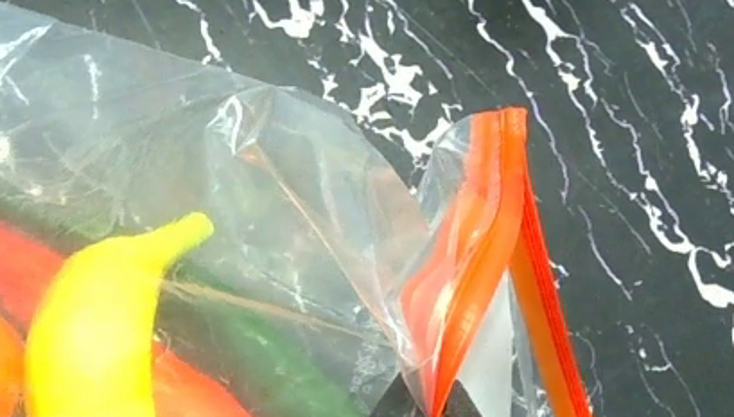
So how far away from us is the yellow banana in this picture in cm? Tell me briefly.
25.1 cm.
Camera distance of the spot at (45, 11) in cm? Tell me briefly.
Around 32.4 cm.
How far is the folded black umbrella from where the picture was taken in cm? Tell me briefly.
This photo doesn't show any folded black umbrella.
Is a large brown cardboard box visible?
no
